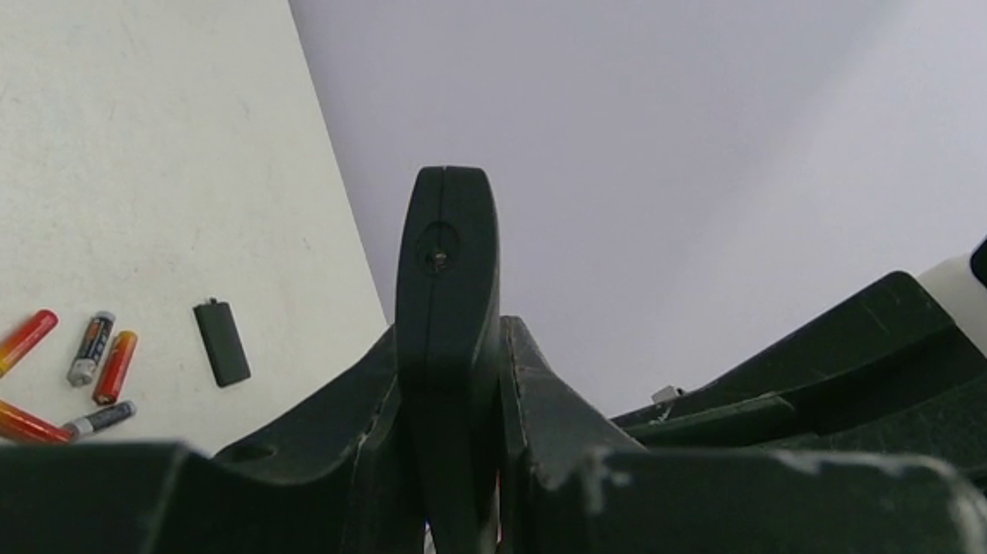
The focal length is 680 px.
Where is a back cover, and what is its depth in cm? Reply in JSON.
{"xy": [220, 340], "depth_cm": 45.1}
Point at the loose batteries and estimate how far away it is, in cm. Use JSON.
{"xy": [93, 349], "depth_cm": 33.0}
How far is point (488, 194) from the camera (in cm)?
9.7
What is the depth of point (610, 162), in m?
0.853
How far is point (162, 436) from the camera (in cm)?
36.9
